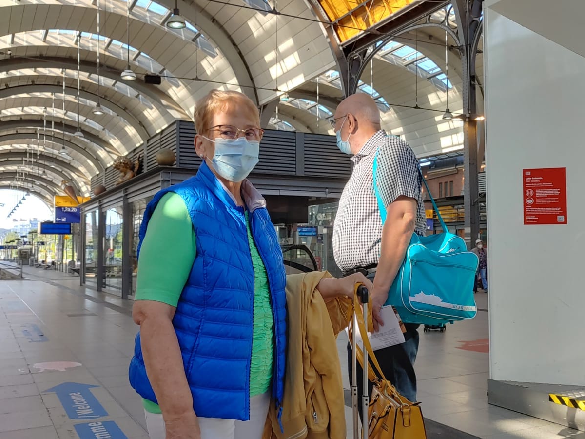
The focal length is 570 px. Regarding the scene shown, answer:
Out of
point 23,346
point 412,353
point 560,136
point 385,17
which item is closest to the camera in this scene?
point 412,353

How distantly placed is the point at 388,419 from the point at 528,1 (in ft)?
10.3

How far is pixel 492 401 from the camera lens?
4484 millimetres

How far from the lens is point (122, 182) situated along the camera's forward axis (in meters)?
15.3

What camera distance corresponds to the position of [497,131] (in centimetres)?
444

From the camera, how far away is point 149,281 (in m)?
1.45

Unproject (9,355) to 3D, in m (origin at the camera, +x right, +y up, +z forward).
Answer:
(-3.38, -1.63, 6.89)

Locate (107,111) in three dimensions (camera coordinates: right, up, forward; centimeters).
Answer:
(-1077, 628, 3352)

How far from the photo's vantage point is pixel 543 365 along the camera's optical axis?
420cm

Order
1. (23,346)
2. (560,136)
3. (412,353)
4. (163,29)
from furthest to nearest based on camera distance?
(163,29), (23,346), (560,136), (412,353)

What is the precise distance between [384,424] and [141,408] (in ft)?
10.9

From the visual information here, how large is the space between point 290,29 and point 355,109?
1811 centimetres

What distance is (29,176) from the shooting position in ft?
214

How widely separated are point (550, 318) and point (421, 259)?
2.61 meters

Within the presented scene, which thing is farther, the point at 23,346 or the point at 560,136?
the point at 23,346

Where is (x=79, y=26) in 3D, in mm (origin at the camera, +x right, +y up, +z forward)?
(-8225, 7455, 22157)

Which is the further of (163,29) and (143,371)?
(163,29)

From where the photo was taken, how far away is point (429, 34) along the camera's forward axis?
72.6 ft

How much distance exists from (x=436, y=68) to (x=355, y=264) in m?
23.4

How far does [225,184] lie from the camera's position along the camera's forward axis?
5.84 feet

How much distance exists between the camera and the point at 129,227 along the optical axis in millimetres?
15479

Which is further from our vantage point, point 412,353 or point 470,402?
point 470,402

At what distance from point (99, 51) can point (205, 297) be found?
2695cm
